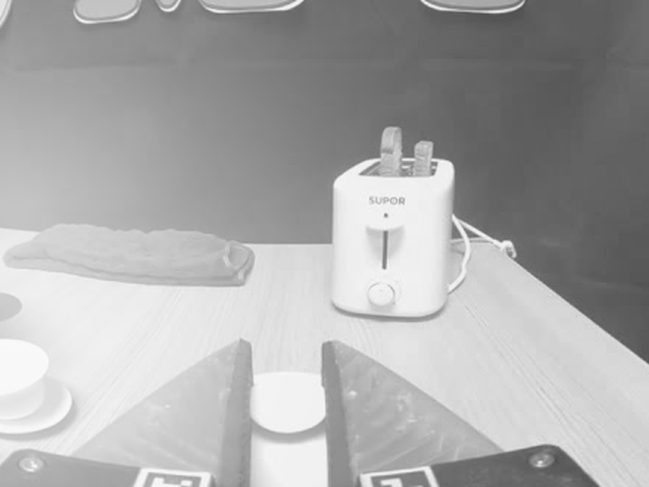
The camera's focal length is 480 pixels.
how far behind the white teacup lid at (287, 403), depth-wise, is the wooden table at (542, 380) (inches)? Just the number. 8.9
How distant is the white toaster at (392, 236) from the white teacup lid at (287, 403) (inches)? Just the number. 13.7
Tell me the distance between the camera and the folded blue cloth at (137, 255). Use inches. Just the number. 25.1
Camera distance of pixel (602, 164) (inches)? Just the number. 23.7
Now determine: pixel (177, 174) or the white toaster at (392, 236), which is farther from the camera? pixel (177, 174)
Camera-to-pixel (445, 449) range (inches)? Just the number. 4.0
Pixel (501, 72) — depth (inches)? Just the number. 22.8
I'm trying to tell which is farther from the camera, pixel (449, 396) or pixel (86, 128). pixel (86, 128)
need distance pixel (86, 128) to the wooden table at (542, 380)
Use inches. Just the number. 28.9
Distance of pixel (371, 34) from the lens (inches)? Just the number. 22.7
